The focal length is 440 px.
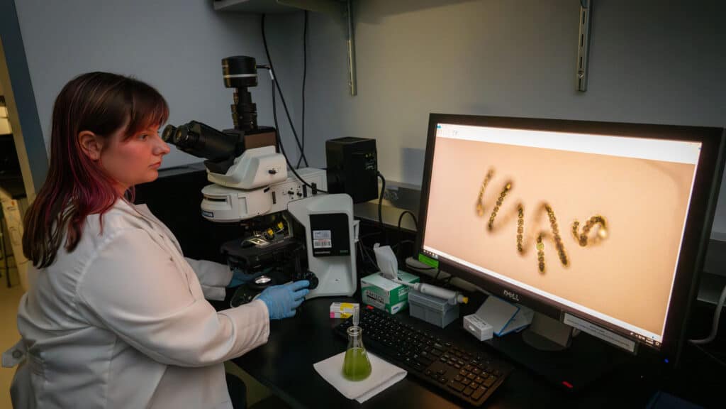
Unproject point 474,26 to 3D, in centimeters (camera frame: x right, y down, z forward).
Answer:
(33, -52, 130)

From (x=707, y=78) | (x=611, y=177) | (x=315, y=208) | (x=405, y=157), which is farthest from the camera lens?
(x=405, y=157)

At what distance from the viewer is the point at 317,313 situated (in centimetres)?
122

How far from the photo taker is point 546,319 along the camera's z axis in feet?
3.28

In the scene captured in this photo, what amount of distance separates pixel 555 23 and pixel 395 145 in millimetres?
652

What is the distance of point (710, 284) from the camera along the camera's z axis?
38.8 inches

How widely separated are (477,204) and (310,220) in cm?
51

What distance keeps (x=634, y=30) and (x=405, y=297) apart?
86cm

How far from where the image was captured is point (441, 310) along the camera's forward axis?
3.59 ft

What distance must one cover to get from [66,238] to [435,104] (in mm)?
1085

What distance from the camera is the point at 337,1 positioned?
159cm

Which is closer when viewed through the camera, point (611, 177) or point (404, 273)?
point (611, 177)

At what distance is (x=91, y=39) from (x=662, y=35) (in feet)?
5.58

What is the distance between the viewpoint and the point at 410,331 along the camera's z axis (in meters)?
1.04

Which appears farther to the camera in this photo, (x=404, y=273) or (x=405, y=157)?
(x=405, y=157)

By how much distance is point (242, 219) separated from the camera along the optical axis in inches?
48.4

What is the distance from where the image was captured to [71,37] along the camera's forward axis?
4.84ft

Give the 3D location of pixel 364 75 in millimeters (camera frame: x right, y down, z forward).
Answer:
(4, -486, 1663)

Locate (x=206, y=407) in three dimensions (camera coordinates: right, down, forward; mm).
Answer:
(-349, 453, 983)

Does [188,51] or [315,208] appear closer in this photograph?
[315,208]

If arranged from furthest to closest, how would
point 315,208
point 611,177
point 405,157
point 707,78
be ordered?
1. point 405,157
2. point 315,208
3. point 707,78
4. point 611,177

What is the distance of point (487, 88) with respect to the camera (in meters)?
1.31

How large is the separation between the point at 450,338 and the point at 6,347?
2781 mm
